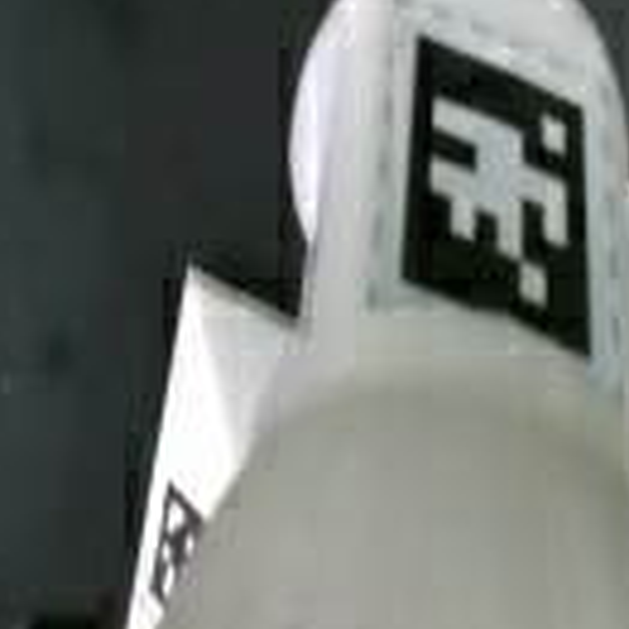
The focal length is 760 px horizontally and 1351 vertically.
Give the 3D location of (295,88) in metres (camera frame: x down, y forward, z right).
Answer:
(-0.036, 0.215, -0.005)

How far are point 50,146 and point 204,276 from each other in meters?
0.046

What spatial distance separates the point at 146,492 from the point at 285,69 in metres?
0.082

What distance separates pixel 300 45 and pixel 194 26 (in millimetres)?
29

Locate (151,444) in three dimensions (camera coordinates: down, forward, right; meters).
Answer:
(0.021, 0.228, -0.048)

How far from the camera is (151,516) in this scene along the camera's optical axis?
0.218 meters

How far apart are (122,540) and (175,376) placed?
38 millimetres

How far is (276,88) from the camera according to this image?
0.706ft

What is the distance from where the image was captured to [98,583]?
23.3 cm

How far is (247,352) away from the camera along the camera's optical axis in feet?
0.686

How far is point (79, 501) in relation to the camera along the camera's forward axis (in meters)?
0.229

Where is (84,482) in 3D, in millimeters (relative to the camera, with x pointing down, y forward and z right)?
(28, 228, -67)

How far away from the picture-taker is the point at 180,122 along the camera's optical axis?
21.5cm

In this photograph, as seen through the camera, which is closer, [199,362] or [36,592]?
[199,362]

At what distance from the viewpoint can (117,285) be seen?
0.220 m

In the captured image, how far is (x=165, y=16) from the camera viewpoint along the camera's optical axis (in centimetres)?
21.0

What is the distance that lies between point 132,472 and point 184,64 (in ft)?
0.228

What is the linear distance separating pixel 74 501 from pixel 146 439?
23 millimetres

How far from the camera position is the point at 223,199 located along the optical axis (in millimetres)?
219
